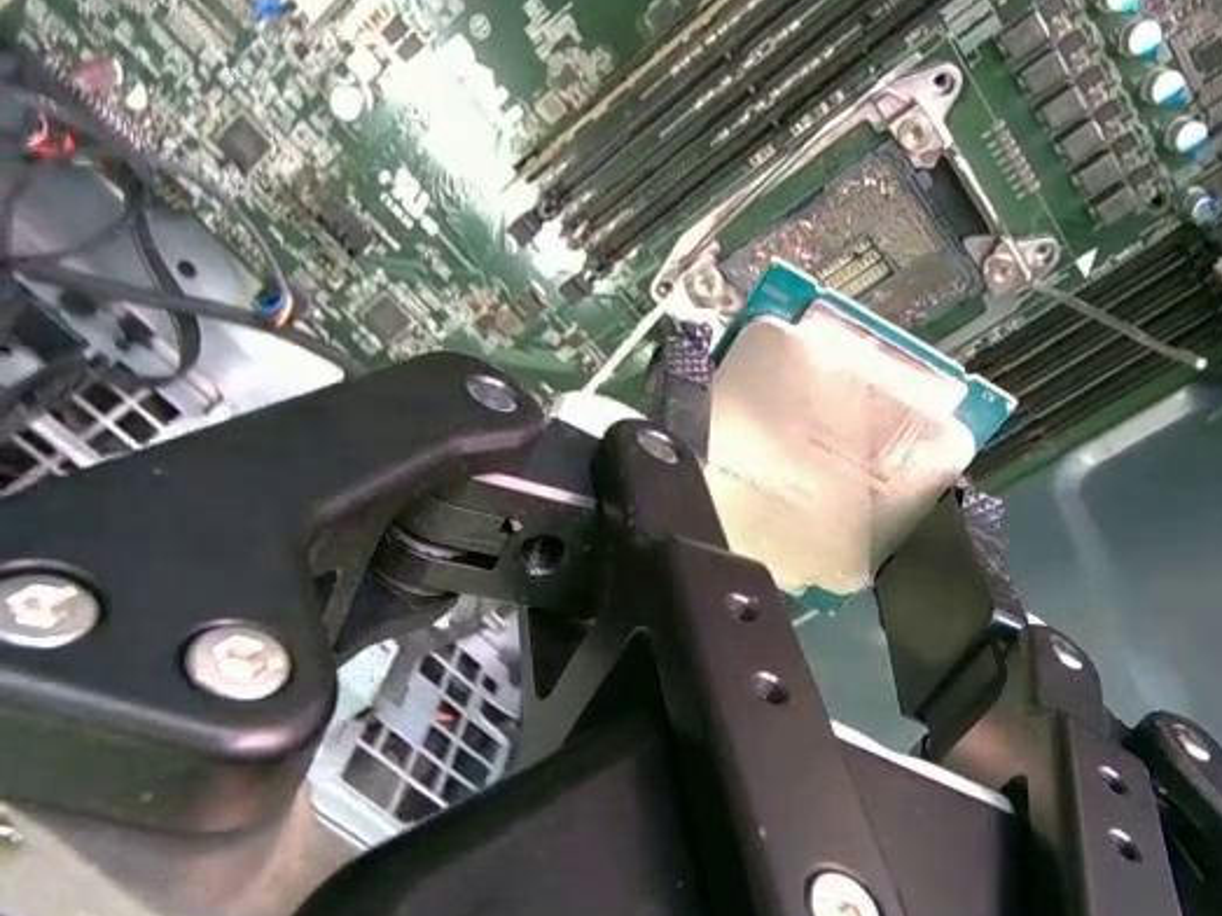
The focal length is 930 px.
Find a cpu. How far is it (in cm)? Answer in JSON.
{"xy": [839, 452], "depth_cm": 14.4}
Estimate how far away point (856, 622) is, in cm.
31.2
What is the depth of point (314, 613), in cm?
6.8
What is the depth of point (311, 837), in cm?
6.4
